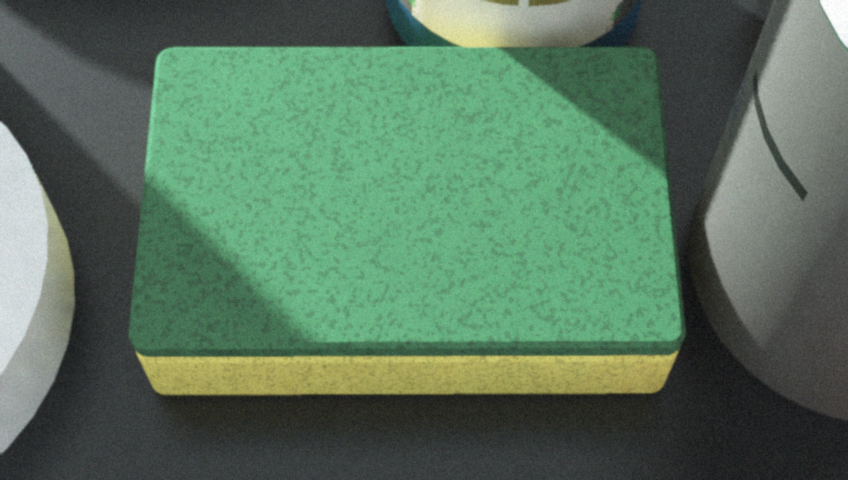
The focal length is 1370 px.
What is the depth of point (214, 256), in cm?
26.8
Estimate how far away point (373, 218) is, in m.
0.272
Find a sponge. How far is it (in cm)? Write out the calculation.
Position in the image: (407, 222)
Endpoints: (140, 221), (674, 219)
Size in the image = √((674 − 140)² + (221 − 219)²) = 534 px
Actual size ≈ 10.6 cm
Distance from the camera = focal length × actual size / size in the image = 1370 × 10.6 / 534 = 27.2 cm
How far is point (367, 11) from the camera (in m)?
0.329
